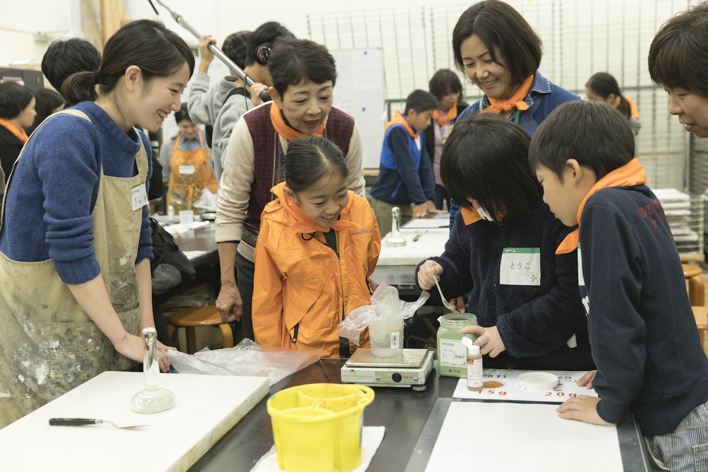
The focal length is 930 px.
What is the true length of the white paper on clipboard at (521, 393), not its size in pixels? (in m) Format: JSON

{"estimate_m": 0.28}

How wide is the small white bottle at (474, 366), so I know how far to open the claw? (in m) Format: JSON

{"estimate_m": 0.03}

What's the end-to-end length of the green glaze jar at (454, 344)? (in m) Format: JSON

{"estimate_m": 0.14}

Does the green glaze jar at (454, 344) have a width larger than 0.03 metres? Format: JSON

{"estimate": true}

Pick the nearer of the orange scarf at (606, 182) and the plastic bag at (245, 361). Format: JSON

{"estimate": "orange scarf"}

